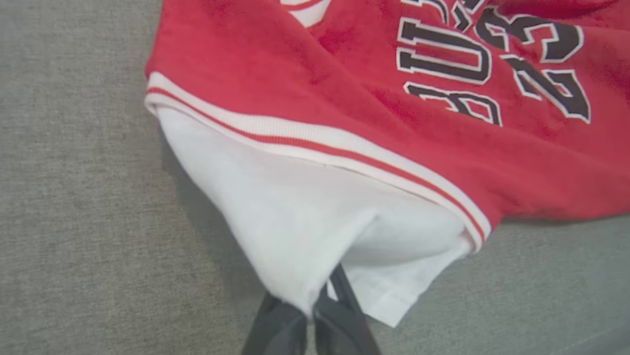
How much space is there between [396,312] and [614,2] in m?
0.326

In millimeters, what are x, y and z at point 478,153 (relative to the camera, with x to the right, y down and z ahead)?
(84, -12, 190)

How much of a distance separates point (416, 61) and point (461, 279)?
124 millimetres

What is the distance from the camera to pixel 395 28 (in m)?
0.209

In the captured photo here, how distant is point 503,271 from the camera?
194mm

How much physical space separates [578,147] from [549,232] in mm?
62

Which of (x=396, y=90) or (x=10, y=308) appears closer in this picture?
(x=10, y=308)

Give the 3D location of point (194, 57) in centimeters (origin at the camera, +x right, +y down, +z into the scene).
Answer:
(-4.8, -4.7, 15.2)

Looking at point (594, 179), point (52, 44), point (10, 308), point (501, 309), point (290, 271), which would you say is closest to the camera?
point (290, 271)

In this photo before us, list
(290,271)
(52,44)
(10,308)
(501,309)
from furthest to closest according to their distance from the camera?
1. (501,309)
2. (52,44)
3. (10,308)
4. (290,271)

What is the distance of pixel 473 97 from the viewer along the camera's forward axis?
21.6 centimetres

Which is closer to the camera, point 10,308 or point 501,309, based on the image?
point 10,308

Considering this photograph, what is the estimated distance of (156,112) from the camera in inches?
5.34

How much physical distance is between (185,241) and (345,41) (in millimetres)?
130

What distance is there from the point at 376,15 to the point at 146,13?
0.376 feet

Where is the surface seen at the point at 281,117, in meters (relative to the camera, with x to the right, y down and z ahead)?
(-0.014, -0.024, 0.154)

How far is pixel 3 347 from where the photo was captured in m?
0.112

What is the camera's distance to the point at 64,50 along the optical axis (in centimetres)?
15.9

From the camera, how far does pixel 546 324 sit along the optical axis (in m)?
0.192

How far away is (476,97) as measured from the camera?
216 millimetres

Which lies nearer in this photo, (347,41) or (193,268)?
(193,268)

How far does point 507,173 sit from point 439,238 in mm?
67

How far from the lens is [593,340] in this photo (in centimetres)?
20.2
